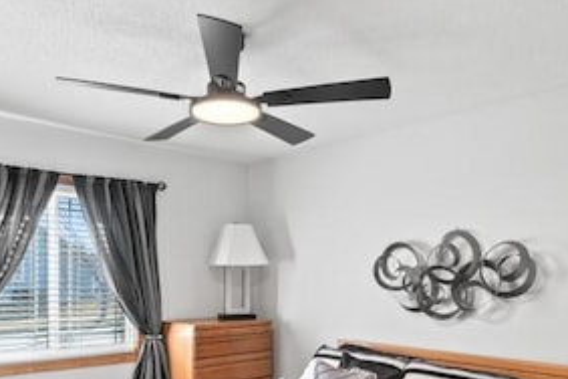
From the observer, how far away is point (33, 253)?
3.70 m

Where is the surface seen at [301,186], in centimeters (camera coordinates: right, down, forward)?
(12, 0, 451)

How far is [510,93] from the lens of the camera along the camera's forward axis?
331 cm

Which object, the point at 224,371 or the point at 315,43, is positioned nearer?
the point at 315,43

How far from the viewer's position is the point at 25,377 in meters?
3.49

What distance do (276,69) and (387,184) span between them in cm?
140

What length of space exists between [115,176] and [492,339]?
268 cm

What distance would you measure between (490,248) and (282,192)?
5.82 feet

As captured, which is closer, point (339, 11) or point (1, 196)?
point (339, 11)

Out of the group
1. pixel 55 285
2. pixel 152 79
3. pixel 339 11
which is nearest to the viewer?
pixel 339 11

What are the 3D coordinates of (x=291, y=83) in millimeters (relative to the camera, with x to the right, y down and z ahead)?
(27, -510, 3057)

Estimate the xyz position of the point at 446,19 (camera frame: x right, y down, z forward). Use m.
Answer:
(0.62, -0.63, 2.41)

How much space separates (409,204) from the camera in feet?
12.5

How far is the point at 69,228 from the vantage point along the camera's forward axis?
154 inches

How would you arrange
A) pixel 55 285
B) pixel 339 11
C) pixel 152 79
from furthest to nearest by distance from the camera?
pixel 55 285 → pixel 152 79 → pixel 339 11

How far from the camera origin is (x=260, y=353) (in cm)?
439

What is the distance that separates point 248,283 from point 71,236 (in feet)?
4.99

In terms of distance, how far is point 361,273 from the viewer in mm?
3986

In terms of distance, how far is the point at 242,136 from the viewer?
4.07 metres

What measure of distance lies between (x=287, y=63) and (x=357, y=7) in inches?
22.6

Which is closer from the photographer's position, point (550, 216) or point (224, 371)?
point (550, 216)

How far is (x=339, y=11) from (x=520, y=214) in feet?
5.46

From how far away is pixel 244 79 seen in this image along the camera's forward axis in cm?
301
